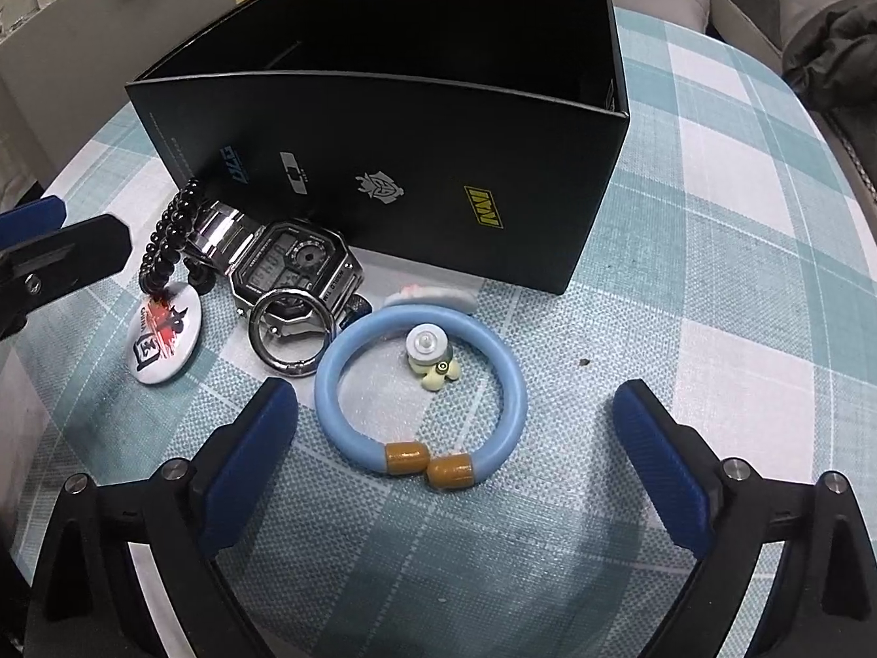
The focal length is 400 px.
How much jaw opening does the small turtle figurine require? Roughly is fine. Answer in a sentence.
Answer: The breadth of the small turtle figurine is about 13 millimeters.
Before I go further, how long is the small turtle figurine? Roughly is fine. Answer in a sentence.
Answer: Tip to tip, the small turtle figurine measures about 20 millimeters.
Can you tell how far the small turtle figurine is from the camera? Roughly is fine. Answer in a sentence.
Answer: The distance between the lens and the small turtle figurine is 114 millimeters.
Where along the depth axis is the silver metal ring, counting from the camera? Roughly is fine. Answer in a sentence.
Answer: In camera coordinates, the silver metal ring has a depth of 117 millimeters.
